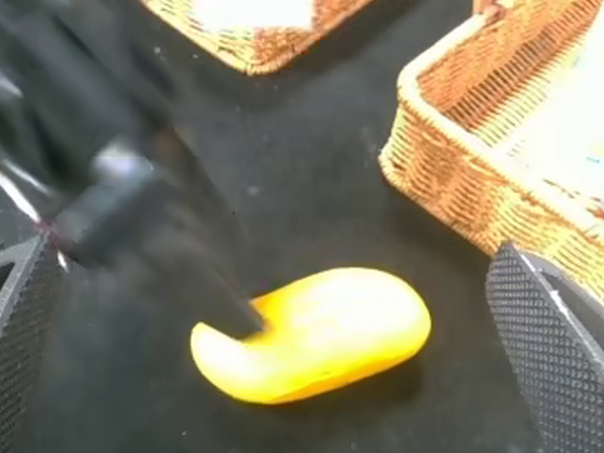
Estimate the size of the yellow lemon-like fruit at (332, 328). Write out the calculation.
Physical size ~ 11.5 cm
Edge pixels: (207, 377), (417, 296)
Apparent size = sqrt((417 - 207)**2 + (377 - 296)**2) = 225 px
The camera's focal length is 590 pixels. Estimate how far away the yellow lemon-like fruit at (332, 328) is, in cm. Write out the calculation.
Distance = focal length * physical size / apparent size = 590 * 11.5 / 225 = 30.2 cm
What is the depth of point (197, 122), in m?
0.42
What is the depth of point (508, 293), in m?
0.12
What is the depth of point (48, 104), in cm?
20.8
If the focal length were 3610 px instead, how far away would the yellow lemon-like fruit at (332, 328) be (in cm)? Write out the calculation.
Distance = focal length * physical size / apparent size = 3610 * 11.5 / 225 = 184.5 cm
